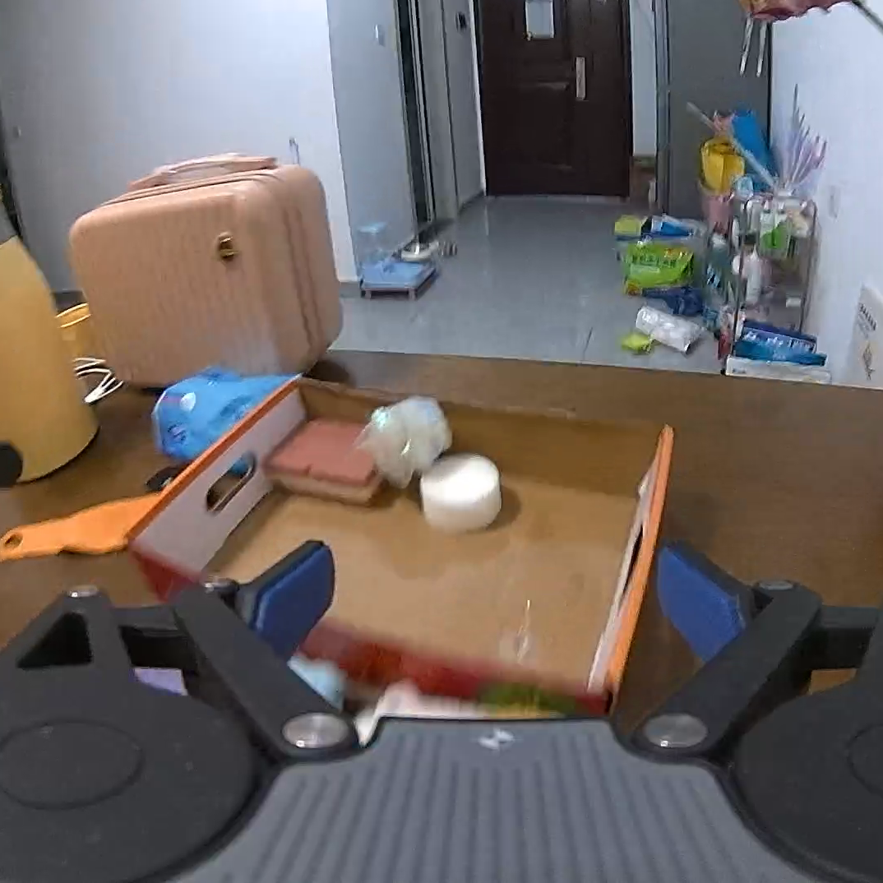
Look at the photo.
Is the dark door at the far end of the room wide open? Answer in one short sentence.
No, the dark door is shut.

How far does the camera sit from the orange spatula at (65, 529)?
Depth: 45.4 centimetres.

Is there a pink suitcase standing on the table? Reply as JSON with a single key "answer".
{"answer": "yes"}

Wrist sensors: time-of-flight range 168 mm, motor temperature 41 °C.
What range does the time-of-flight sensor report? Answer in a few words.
168 mm

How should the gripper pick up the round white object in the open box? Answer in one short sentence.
Close the jaws gently around its sides and lift it straight up, clear of the box walls.

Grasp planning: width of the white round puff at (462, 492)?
That'd be about 6.0 centimetres.

